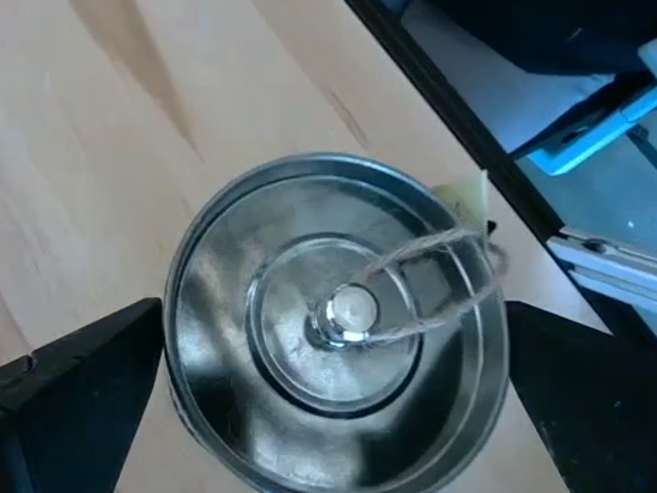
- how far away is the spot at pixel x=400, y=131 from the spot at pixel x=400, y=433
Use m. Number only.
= 0.177
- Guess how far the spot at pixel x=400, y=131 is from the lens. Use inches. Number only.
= 9.6
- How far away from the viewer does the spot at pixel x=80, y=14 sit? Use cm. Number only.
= 20.8
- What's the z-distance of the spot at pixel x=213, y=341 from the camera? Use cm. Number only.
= 9.4
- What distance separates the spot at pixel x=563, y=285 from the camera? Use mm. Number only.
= 237
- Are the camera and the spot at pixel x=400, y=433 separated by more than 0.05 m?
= Yes
